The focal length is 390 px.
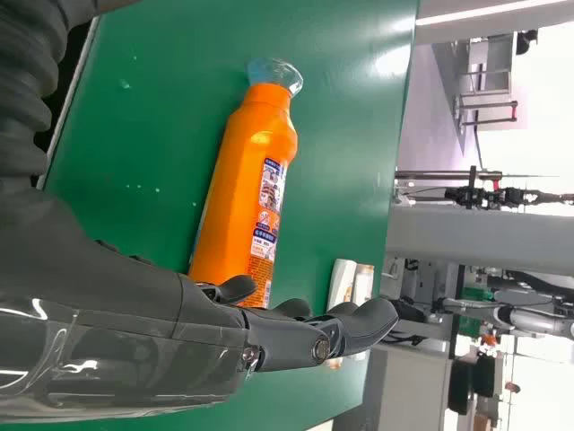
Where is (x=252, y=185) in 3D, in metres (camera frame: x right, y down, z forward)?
(-0.034, -0.030, 0.392)

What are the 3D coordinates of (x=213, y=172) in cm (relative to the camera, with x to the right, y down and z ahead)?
(-8.0, -4.6, 42.4)

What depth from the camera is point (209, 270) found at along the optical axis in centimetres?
36.8

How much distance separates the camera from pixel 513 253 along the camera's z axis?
1434 millimetres

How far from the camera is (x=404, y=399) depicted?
2349 mm

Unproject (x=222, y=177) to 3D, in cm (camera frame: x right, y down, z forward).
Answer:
(-6.4, -3.9, 39.6)

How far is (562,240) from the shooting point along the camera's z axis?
1.365 meters

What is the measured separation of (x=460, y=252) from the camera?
1.528 metres

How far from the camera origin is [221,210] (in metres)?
0.384

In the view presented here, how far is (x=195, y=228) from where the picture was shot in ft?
1.330

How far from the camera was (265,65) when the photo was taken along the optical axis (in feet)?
1.514

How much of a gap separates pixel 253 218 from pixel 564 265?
1435 millimetres

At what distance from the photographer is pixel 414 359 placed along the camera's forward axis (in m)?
2.353

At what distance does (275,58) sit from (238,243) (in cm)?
28.2
